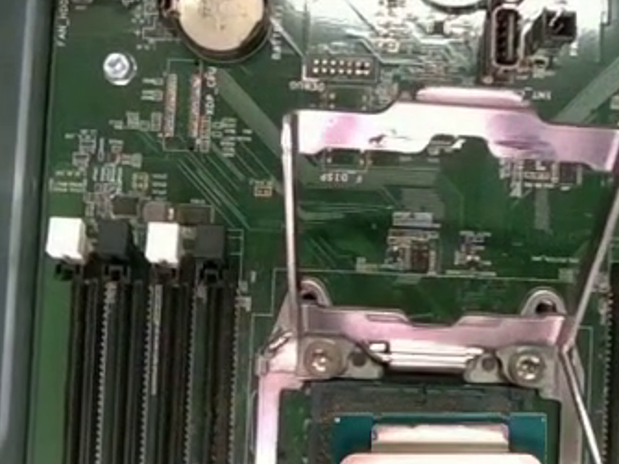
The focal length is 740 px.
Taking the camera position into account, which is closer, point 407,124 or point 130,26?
point 407,124

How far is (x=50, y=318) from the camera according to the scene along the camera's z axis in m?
0.175

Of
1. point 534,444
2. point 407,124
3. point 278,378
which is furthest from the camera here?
point 278,378

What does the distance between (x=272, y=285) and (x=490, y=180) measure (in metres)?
0.057

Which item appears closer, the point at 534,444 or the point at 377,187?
the point at 534,444

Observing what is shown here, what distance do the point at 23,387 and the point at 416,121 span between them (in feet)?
0.366

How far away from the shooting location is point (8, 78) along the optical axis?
0.543 feet

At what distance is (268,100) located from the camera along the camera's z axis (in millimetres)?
174

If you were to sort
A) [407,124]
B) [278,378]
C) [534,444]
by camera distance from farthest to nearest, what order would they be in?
1. [278,378]
2. [534,444]
3. [407,124]

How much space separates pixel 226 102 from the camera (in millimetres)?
175

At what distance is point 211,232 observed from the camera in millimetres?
157

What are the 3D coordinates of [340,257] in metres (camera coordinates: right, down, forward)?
(0.008, 0.006, 0.172)

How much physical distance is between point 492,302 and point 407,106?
6.7 cm

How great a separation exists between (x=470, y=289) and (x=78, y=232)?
3.43 inches

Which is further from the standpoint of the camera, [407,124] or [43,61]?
[43,61]

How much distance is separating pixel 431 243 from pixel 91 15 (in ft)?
0.315

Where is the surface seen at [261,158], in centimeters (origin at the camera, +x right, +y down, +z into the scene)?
(-1.1, -1.7, 17.4)

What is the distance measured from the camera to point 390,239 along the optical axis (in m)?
0.171

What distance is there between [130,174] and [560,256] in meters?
0.103

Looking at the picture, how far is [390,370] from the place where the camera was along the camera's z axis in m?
0.166

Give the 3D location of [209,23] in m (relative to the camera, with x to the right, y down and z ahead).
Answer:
(-0.022, -0.048, 0.170)

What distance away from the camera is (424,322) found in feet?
0.558

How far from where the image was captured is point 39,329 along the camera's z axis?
175 millimetres
